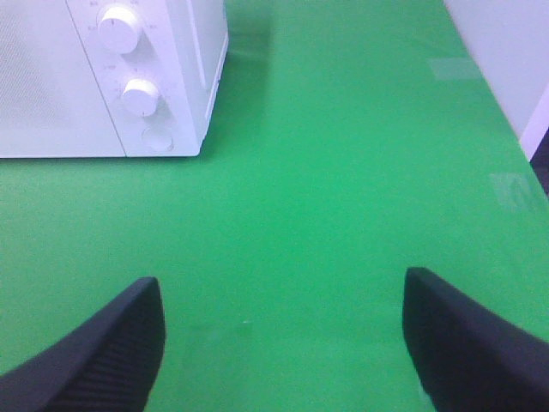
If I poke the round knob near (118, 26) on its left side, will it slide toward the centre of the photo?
Yes.
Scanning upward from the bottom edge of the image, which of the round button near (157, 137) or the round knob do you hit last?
The round knob.
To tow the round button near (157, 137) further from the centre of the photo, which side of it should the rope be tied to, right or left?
Left.
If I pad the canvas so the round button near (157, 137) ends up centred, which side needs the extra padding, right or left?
Left.
